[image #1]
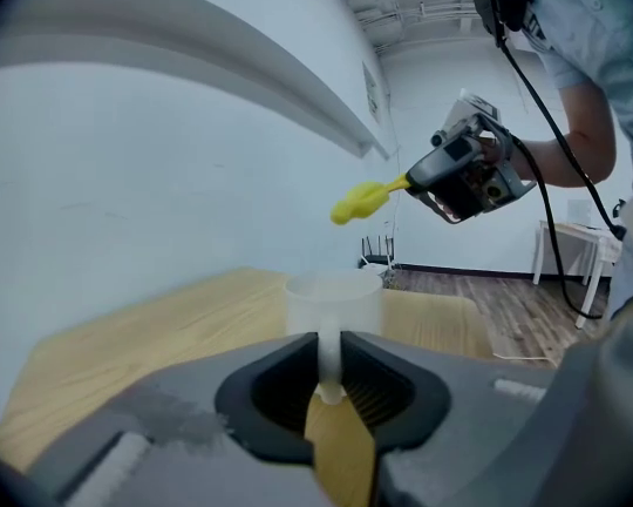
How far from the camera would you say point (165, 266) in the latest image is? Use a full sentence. The camera's distance to point (165, 266) in the latest image comes out to 37 cm.
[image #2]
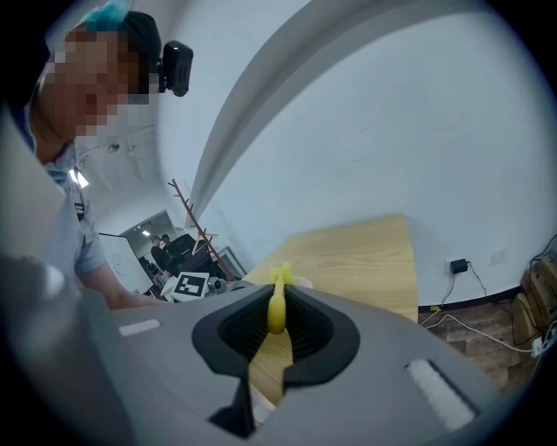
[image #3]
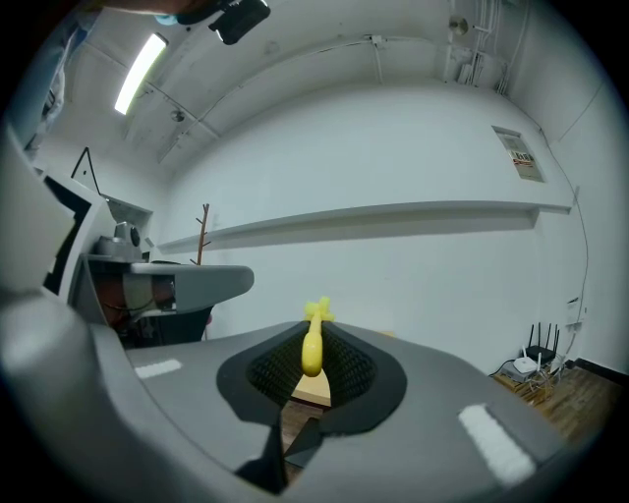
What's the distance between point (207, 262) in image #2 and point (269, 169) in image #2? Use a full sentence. A string stretched from point (207, 262) in image #2 to point (269, 169) in image #2 would measure 137 cm.
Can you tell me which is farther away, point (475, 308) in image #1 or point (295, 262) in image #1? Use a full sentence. Of point (475, 308) in image #1 and point (295, 262) in image #1, the camera is farther from point (295, 262) in image #1.
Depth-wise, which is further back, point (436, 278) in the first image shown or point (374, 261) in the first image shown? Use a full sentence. Of point (436, 278) in the first image shown and point (374, 261) in the first image shown, the camera is farther from point (436, 278) in the first image shown.
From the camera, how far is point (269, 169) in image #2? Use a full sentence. The image puts point (269, 169) in image #2 at a depth of 67 cm.
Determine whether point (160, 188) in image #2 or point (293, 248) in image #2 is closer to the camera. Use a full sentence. In the depth comparison of point (160, 188) in image #2 and point (293, 248) in image #2, the closer one is point (293, 248) in image #2.
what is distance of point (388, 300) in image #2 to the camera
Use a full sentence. Measured from the camera, point (388, 300) in image #2 is 17 cm away.
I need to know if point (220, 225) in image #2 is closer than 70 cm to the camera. no
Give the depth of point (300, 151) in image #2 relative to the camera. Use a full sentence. The range from the camera to point (300, 151) in image #2 is 52 cm.
